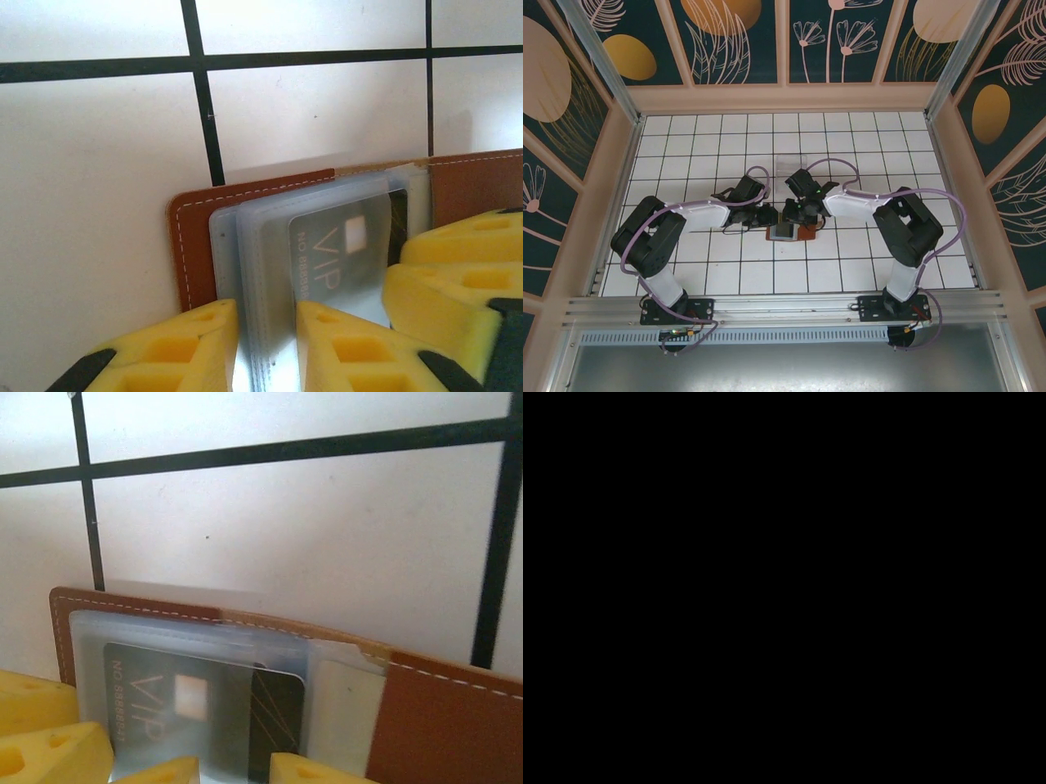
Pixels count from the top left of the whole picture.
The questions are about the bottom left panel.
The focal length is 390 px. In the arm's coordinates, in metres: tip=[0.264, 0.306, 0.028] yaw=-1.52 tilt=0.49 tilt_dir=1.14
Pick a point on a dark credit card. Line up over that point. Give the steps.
Dark credit card: pixel (207, 702)
Where the gripper would land: (245, 761)
Gap right in the picture ≈ -0.010 m
Gap up in the picture ≈ 0.016 m
Picture right, in the arm's axes = (cos(yaw), sin(yaw)) = (cos(-1.52), sin(-1.52)) = (0.051, -0.999)
Picture up, in the arm's axes = (-sin(yaw), cos(yaw)) = (0.999, 0.051)
Move = gap right · picture right + gap up · picture up = -0.010 · (0.051, -0.999) + 0.016 · (0.999, 0.051) = (0.015, 0.011) m
Target = tip + move = (0.264, 0.306) + (0.015, 0.011) = (0.279, 0.317) m
Length of the move = √(0.015² + 0.011²) = 0.019 m
Lined up already (within 0.02 m)? 0.019 < 0.02, so yes
